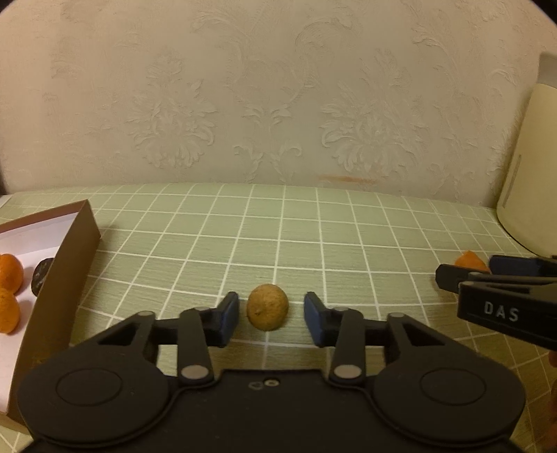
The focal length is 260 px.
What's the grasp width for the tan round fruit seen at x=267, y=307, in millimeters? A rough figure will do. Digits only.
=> 26
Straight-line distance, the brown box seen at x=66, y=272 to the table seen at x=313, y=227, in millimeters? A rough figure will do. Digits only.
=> 223
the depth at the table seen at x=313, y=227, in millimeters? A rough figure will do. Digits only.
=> 249
